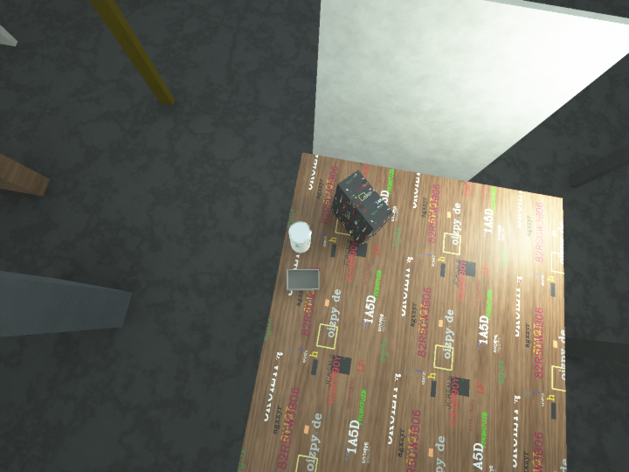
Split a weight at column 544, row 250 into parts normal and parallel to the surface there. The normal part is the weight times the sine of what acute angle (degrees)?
90

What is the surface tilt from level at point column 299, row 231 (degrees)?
0

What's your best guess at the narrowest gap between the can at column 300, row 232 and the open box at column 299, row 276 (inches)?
1.9

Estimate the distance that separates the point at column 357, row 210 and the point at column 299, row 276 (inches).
10.1

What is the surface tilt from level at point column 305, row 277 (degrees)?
0

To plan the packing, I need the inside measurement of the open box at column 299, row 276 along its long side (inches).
3.1

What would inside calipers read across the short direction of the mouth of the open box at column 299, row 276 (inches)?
1.9

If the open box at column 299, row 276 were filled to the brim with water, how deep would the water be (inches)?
1.2

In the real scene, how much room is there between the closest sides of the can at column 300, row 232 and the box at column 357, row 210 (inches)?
3.9

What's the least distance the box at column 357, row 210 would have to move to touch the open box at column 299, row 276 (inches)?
5.1

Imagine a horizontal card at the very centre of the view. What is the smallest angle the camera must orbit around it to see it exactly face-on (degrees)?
14

